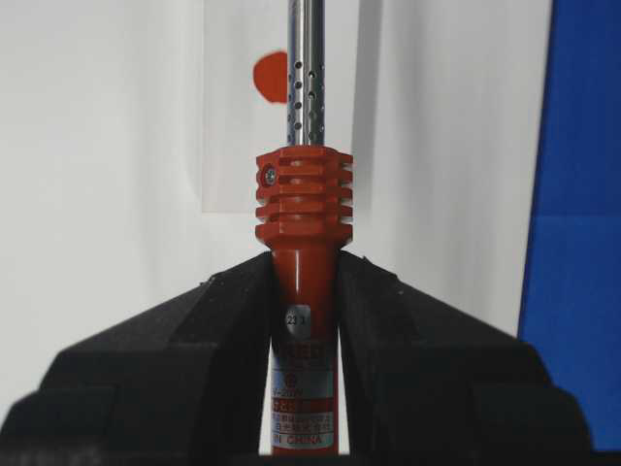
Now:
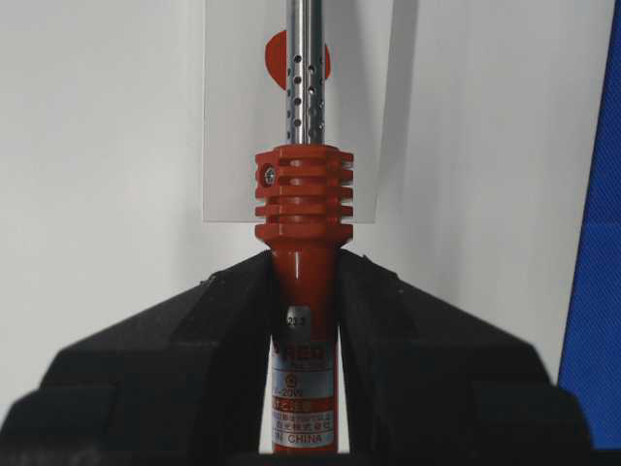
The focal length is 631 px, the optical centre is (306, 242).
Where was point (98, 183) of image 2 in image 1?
[106, 183]
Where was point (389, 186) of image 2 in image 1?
[360, 184]
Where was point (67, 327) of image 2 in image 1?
[78, 311]
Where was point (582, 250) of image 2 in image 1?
[533, 239]
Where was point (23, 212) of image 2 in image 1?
[41, 209]
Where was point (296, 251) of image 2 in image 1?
moved
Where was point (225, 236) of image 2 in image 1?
[217, 229]
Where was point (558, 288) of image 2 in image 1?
[512, 273]
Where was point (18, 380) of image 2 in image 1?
[36, 358]
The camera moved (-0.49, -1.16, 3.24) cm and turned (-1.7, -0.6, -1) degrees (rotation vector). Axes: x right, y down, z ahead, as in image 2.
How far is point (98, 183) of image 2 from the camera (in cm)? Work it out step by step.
Match in image 1: (106, 183)
Lens distortion: small
With the camera's turn undone = (106, 183) rotated by (1.7, 0.6, 1) degrees = (114, 161)
Shift in y = 161 - 183 = -22 px
Pixels from centre = 161 - 242 = -81 px
Depth = (focal length * move down - pixels from centre * move ahead) / shift = (631 * (-1.16) - (-81) * 3.24) / (-22) = (-731.96 - (-262.44)) / (-22) = -469.52 / (-22) = 21.3 cm
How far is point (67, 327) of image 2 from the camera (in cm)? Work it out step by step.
Match in image 1: (78, 311)
Lens distortion: small
With the camera's turn undone = (78, 311) rotated by (1.7, 0.6, 1) degrees = (85, 288)
Shift in y = 288 - 327 = -39 px
Pixels from centre = 288 - 242 = 46 px
Depth = (focal length * move down - pixels from centre * move ahead) / shift = (631 * (-1.16) - 46 * 3.24) / (-39) = (-731.96 - 149.04) / (-39) = -881 / (-39) = 22.6 cm
